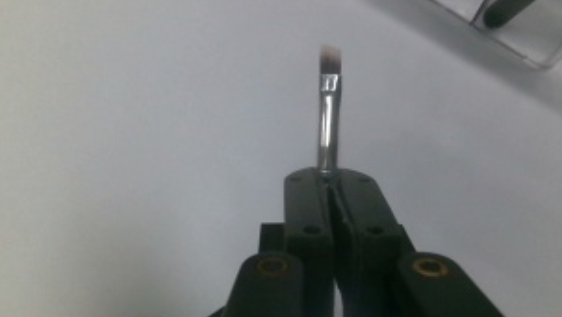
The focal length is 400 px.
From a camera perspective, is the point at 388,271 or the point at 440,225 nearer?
the point at 388,271

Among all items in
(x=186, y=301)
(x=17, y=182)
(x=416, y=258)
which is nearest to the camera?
(x=416, y=258)

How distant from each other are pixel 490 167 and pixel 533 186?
20 mm

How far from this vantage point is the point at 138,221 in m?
0.187

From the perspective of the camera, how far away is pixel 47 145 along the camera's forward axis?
0.203 m

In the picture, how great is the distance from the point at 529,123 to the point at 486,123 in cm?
2.0

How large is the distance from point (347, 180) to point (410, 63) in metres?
0.121

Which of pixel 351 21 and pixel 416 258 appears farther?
pixel 351 21

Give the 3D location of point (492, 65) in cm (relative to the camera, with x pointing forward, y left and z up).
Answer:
(19.7, -10.4, 4.6)

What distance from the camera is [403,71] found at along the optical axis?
7.88 inches

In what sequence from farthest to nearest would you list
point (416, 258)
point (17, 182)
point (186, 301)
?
point (17, 182), point (186, 301), point (416, 258)

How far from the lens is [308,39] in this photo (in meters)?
0.210

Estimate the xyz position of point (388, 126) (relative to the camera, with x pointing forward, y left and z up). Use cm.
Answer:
(19.2, -5.1, 1.5)

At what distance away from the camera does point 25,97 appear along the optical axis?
21.2cm

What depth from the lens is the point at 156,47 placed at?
215mm

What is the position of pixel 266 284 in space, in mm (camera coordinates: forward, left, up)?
(67, 2, -21)

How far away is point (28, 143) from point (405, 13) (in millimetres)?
203

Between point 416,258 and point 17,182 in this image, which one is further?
point 17,182

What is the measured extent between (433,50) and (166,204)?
15.1cm

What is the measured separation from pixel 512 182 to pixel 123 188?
0.180 meters

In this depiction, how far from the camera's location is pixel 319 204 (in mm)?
92

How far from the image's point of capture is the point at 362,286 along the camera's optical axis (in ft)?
0.251

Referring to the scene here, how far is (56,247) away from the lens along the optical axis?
186mm
